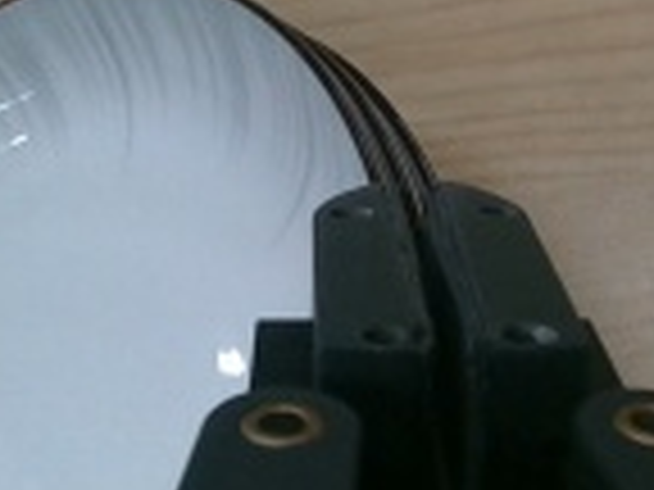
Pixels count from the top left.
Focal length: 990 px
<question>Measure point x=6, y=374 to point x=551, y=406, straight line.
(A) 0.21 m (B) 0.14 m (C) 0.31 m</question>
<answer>B</answer>
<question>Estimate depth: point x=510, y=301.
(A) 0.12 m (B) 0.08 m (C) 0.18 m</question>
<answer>B</answer>
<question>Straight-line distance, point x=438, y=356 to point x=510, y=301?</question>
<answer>0.01 m</answer>
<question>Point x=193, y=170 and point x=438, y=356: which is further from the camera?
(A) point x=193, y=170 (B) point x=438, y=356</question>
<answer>A</answer>
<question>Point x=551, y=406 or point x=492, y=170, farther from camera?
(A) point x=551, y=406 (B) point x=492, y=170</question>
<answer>B</answer>
